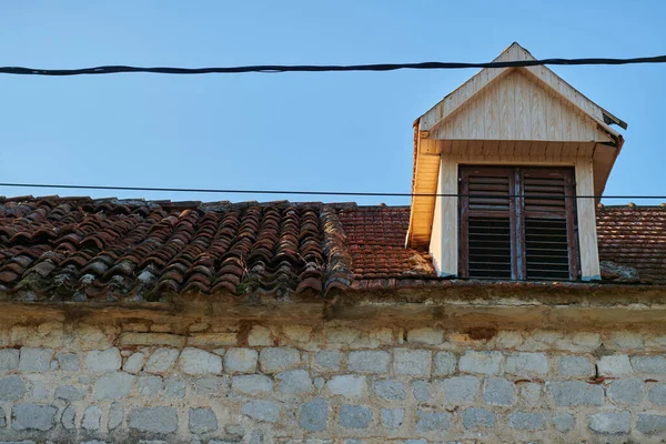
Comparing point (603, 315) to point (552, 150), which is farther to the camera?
point (552, 150)

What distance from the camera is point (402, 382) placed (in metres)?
6.95

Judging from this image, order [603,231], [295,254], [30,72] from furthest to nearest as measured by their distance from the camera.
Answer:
[603,231]
[295,254]
[30,72]

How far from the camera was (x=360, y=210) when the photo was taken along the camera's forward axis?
10711 millimetres

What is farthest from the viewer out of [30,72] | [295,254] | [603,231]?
[603,231]

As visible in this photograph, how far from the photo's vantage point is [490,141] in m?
8.16

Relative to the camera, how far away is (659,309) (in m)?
6.87

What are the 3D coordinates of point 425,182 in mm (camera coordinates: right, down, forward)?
(897, -381, 8891)

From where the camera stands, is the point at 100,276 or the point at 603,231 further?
the point at 603,231

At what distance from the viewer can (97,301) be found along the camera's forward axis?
269 inches

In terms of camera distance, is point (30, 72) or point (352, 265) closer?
point (30, 72)

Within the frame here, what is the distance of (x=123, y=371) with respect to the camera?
7.05 metres

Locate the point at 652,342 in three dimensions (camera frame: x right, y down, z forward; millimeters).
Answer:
(2448, 924, 7051)

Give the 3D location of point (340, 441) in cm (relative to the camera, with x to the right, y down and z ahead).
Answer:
(5, 162, 679)

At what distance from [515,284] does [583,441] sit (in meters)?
1.25

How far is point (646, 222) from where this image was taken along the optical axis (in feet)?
32.9

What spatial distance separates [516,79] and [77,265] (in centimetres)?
415

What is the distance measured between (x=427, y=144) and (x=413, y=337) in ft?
6.50

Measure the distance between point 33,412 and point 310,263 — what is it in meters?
2.38

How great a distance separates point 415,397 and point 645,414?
67.0 inches

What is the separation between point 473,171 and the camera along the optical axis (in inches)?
328

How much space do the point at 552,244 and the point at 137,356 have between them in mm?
3618

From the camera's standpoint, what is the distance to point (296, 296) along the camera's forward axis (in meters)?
6.80
